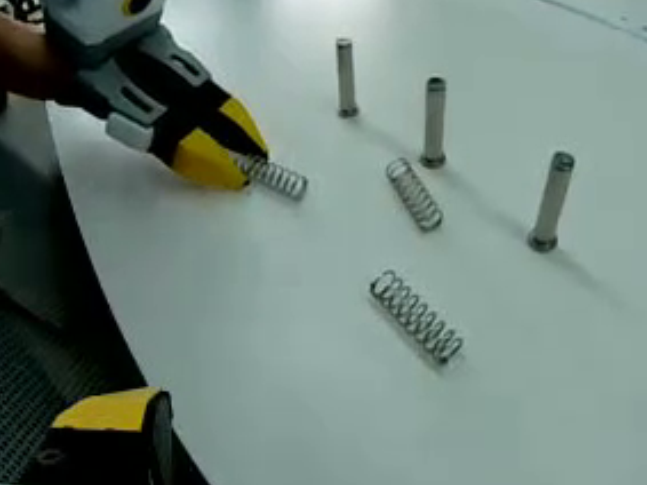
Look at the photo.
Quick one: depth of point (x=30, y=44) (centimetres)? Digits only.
26.6
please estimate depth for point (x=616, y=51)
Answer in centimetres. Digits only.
40.3
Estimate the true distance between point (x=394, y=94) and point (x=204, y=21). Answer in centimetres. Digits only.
30.1
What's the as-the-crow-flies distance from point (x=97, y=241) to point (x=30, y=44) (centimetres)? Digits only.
13.9
